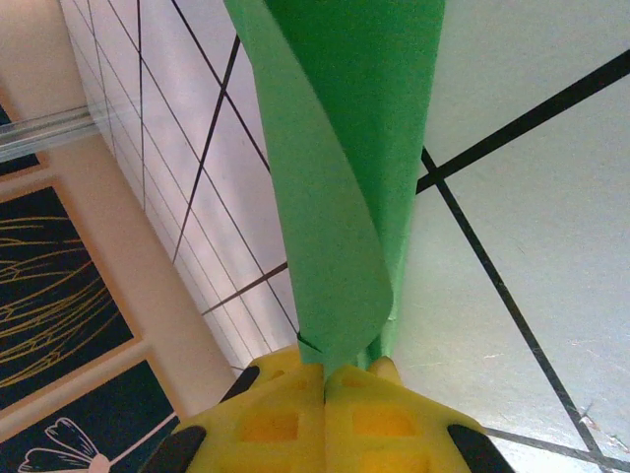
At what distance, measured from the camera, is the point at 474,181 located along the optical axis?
110mm

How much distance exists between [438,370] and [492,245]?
7.5 cm

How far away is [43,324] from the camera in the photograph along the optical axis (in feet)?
2.089

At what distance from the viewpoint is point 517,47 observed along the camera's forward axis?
85 millimetres

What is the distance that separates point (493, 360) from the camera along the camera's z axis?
0.447ft

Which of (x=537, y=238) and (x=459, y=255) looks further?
(x=459, y=255)

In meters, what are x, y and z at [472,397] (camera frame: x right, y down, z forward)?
(0.064, 0.063, 0.155)

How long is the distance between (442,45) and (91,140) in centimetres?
77.7

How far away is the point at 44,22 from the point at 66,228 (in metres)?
0.328

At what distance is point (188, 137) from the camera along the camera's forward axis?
29.7cm

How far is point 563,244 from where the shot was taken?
9.7 cm

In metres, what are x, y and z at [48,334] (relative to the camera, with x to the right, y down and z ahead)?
(-0.439, 0.155, 0.636)

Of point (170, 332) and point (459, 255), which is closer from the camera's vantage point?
point (459, 255)

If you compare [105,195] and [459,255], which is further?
[105,195]

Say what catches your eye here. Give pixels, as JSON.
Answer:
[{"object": "curled paper", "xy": [335, 148]}]

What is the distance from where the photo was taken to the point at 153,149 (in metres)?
0.409

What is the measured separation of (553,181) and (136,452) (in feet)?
2.450

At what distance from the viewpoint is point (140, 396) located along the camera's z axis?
65.9cm
